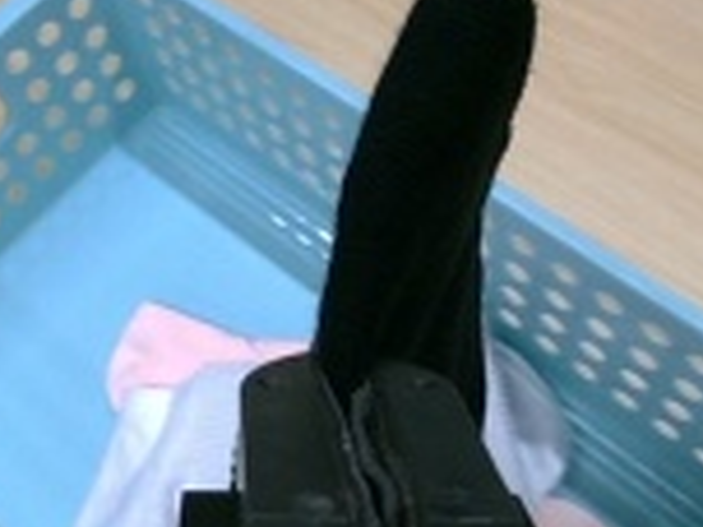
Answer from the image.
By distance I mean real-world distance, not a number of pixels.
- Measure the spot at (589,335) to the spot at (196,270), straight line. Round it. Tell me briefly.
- Just about 0.15 metres.
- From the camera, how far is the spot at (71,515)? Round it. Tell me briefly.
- Roughly 0.34 metres from the viewpoint.
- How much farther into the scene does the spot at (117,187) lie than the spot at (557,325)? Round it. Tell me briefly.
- Close to 0.08 metres.
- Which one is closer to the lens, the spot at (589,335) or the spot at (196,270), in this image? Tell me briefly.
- the spot at (589,335)
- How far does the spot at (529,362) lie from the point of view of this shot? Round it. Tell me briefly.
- Roughly 0.35 metres.
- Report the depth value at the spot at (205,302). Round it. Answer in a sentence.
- That's 0.37 metres.
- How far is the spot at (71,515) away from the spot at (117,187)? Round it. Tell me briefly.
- Roughly 0.13 metres.
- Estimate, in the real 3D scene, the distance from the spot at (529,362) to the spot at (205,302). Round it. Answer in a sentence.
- That's roughly 0.12 metres.
